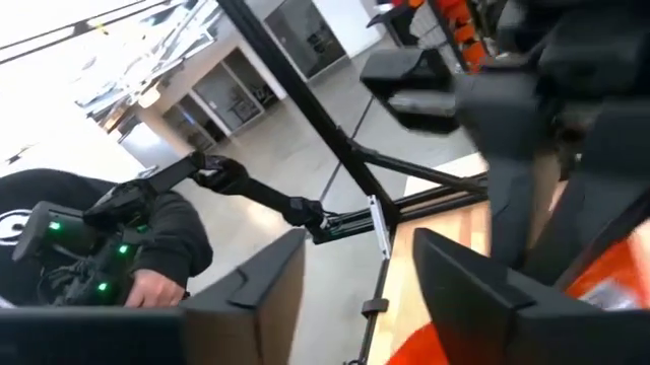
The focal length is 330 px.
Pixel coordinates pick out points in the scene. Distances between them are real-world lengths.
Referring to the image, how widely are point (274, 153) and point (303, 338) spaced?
11.248 feet

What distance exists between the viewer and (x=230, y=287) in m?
0.07

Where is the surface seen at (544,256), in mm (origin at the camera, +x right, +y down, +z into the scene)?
(72, 23, 107)

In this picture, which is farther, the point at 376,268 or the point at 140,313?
the point at 376,268

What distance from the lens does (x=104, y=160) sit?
14.387 ft

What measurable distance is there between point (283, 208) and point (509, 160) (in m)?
0.82

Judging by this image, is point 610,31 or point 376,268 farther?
point 376,268

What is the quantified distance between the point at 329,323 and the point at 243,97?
15.931 feet

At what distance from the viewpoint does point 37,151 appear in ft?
12.51

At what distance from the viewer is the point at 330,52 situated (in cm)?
549.1

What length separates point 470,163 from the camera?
2.669 feet

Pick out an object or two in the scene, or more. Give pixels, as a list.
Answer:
- orange packet (609, 284)

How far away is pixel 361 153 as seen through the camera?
72.6cm

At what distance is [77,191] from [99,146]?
4697mm

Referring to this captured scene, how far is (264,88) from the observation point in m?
6.12

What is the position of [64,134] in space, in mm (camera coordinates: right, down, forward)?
(-3300, -643, 4088)

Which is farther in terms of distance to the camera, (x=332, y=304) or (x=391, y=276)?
(x=332, y=304)

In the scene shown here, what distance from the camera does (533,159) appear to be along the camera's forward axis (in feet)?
0.38
